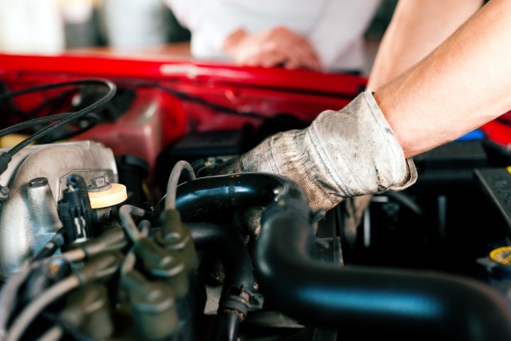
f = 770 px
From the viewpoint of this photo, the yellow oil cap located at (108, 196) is 79.2 centimetres away.
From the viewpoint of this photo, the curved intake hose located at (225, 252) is 75.5 centimetres away.
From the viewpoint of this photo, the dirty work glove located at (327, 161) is 83.2 centimetres away.
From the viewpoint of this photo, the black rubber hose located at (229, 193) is 76.7 centimetres away.
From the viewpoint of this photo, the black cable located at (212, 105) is 132.8 centimetres away.
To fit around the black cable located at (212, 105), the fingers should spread 0.8 centimetres.
